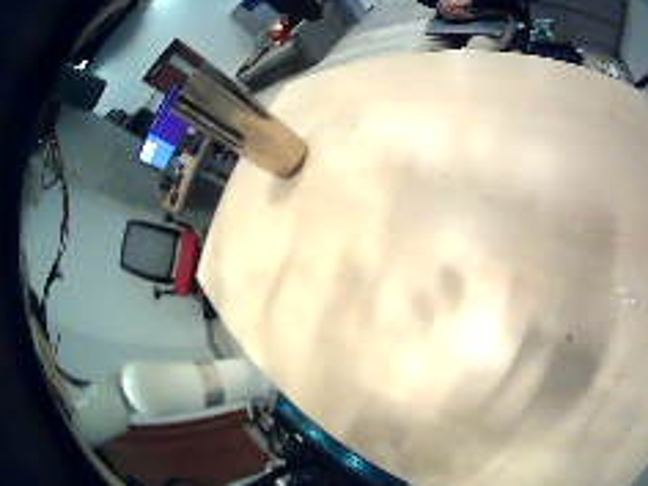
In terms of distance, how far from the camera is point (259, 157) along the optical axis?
0.39 metres

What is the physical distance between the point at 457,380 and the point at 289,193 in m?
0.43

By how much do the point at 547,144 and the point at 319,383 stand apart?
48.9 centimetres

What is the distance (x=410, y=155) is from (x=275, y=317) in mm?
367

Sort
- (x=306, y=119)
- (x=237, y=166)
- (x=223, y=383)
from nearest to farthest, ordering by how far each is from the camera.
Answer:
(x=223, y=383) → (x=306, y=119) → (x=237, y=166)

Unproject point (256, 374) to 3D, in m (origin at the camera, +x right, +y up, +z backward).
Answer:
(-0.164, -0.282, -0.415)

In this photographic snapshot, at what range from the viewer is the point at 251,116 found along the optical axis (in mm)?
334

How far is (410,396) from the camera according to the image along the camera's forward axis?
0.20 m

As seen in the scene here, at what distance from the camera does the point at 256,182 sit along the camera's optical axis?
552 millimetres

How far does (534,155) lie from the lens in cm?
15.8

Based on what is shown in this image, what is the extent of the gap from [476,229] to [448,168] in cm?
9.7

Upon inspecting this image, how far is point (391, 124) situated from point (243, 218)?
0.42 meters

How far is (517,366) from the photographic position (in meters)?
0.13

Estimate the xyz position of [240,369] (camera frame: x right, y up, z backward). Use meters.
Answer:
(-0.195, -0.263, -0.405)

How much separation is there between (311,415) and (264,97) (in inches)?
145.96

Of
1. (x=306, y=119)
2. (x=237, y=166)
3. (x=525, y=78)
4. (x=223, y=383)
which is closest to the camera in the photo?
(x=525, y=78)

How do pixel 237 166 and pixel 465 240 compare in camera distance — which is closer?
pixel 465 240

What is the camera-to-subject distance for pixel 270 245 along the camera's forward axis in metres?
0.44

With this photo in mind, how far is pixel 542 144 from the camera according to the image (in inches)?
5.92

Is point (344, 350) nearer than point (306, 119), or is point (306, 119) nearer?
point (344, 350)

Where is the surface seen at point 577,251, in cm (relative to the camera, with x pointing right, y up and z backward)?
(27.0, -1.2, -11.0)

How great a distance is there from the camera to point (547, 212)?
0.14 metres

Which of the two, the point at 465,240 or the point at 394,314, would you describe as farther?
the point at 394,314
